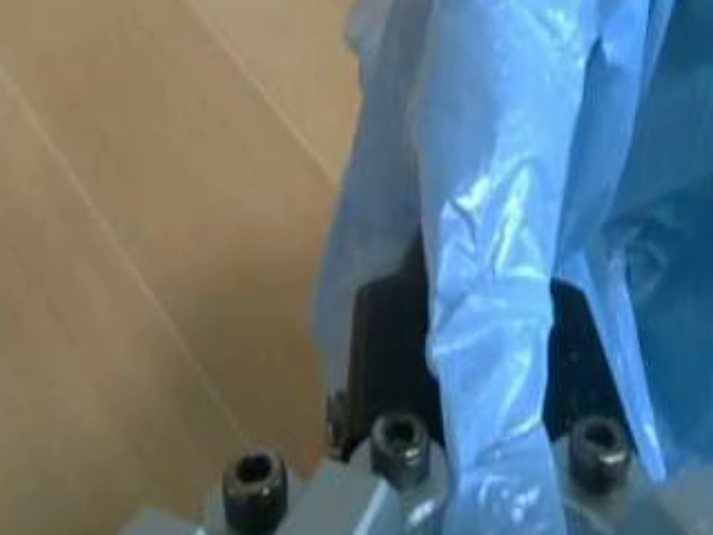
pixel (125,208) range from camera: 21.0 inches.
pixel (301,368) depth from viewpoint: 19.4 inches.
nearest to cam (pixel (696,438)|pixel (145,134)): Pixel (696,438).
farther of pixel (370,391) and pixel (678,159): Pixel (678,159).
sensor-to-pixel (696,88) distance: 8.5 inches.
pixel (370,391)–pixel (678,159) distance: 6.5 inches.
